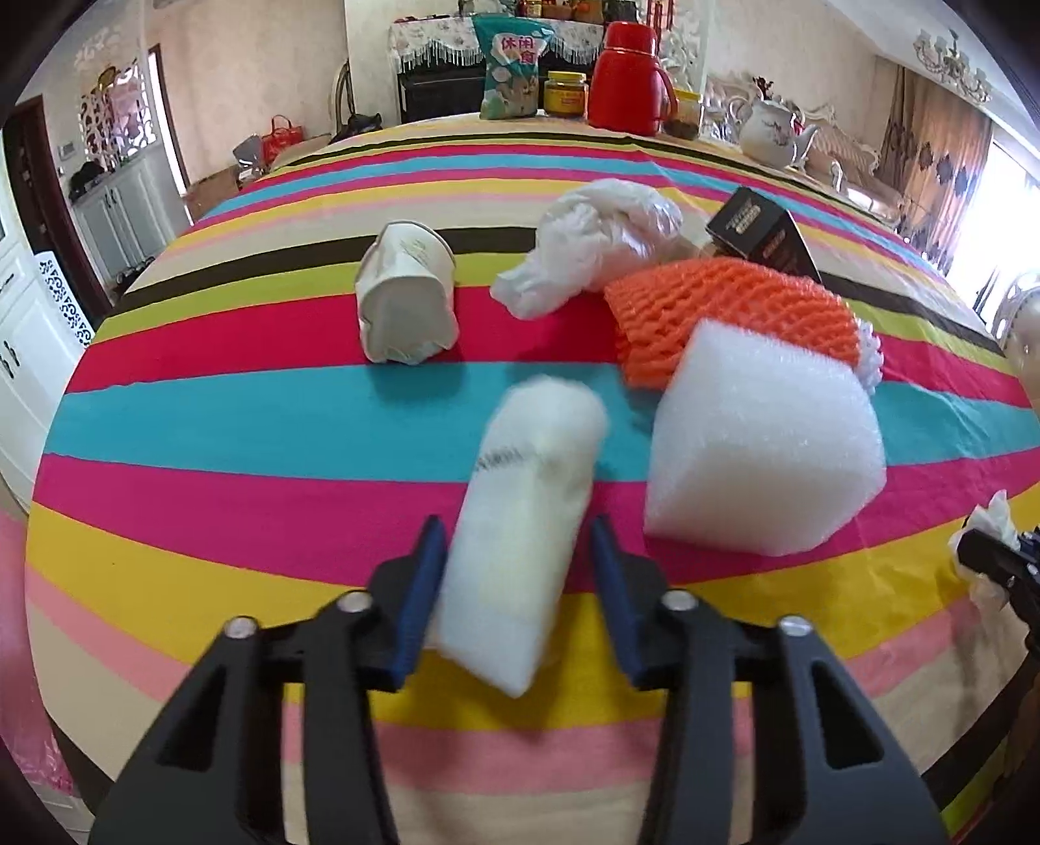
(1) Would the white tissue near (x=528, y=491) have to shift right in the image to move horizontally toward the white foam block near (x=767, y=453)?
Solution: yes
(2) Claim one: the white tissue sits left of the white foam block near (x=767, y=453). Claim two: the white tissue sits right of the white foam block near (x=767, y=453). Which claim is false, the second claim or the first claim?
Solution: the second claim
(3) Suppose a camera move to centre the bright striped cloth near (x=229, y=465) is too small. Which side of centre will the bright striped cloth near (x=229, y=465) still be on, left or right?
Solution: left
